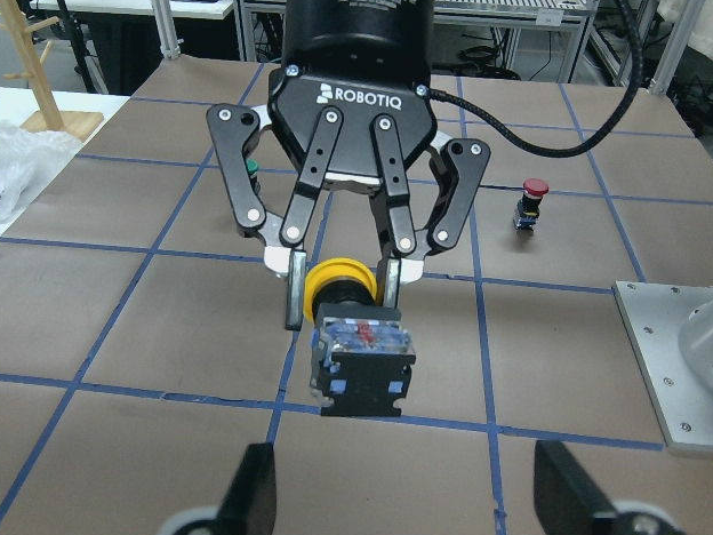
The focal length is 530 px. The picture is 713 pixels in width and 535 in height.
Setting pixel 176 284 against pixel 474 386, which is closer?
pixel 474 386

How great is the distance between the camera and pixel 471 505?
0.52 m

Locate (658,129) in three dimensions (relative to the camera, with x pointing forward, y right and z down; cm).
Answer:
(111.2, 63.7, -29.1)

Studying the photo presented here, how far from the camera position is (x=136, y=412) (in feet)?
1.94

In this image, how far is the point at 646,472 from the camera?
0.55m

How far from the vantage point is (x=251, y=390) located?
2.018 ft

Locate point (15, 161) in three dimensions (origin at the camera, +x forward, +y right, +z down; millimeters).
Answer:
(936, -600, -186)

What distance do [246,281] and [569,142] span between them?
71.6 centimetres

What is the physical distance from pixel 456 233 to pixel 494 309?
475 mm

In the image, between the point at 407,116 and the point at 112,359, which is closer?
the point at 407,116

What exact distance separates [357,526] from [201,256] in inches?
17.51

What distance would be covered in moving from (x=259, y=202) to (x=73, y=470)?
44.5 centimetres

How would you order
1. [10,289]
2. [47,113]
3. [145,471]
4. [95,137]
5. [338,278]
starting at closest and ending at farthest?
1. [338,278]
2. [145,471]
3. [10,289]
4. [95,137]
5. [47,113]

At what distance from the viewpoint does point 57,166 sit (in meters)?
0.97

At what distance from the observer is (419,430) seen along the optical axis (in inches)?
22.94

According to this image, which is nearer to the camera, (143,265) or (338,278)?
(338,278)

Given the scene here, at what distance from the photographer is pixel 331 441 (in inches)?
22.43

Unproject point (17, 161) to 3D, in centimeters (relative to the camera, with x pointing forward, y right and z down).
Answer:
(93.6, -59.6, -18.6)

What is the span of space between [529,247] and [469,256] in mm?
101

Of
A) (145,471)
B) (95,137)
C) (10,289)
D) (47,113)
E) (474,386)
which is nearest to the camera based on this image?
(145,471)

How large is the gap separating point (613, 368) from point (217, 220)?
0.61 m

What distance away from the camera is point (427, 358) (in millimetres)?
655

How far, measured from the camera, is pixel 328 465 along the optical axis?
1.804 feet
